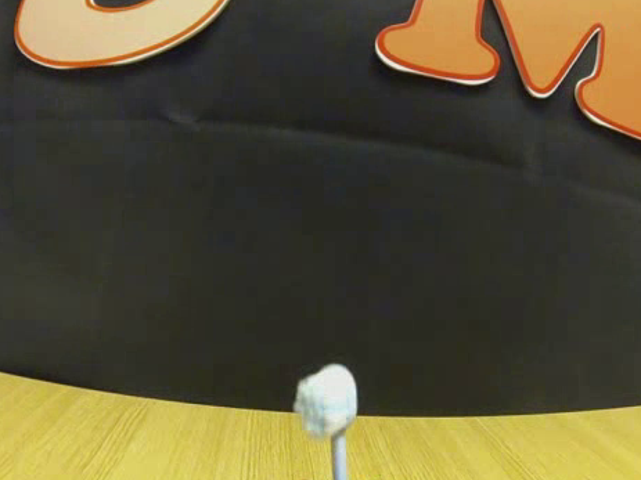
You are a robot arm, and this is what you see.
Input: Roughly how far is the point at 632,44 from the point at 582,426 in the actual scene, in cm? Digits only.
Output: 56.4
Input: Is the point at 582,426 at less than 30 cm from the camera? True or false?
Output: False
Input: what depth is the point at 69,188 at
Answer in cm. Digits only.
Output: 39.3
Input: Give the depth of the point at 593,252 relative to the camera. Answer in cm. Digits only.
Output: 44.6
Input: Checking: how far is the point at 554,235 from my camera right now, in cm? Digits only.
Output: 43.8
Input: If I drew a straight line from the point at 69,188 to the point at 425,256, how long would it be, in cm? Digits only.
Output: 36.7
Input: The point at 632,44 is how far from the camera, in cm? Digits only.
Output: 39.4
